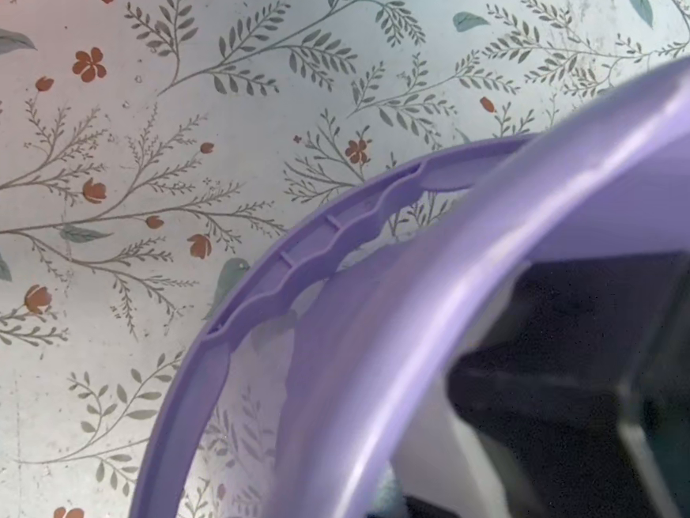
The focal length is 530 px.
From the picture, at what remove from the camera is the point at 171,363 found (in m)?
0.238

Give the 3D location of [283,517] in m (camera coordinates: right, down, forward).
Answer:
(-0.008, 0.029, 0.063)

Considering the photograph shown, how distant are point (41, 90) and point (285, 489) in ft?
0.795

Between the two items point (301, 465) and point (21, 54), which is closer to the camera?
point (301, 465)

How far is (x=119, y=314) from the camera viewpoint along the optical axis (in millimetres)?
234

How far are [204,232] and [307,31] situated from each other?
118 millimetres

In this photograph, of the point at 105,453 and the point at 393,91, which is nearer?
the point at 105,453

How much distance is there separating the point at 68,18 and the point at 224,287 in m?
0.147

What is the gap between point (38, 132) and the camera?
23.1 centimetres

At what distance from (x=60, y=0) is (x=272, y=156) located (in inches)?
5.04

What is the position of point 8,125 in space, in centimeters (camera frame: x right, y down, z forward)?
(-15.9, -5.9, 22.7)

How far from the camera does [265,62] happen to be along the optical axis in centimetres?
27.5

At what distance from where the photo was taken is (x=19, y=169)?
0.742 ft

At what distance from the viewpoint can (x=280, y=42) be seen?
0.916ft

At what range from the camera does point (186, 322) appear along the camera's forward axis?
24.3 centimetres

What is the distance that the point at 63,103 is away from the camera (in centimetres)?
23.7

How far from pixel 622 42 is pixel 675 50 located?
0.039 metres

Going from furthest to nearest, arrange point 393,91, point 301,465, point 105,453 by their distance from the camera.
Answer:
point 393,91
point 105,453
point 301,465

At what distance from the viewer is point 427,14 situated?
0.312 meters

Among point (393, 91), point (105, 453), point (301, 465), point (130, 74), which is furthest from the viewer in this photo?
point (393, 91)

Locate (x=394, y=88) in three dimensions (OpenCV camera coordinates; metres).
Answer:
(0.025, -0.088, 0.298)

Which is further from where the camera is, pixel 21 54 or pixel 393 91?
pixel 393 91

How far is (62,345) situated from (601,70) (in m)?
0.337
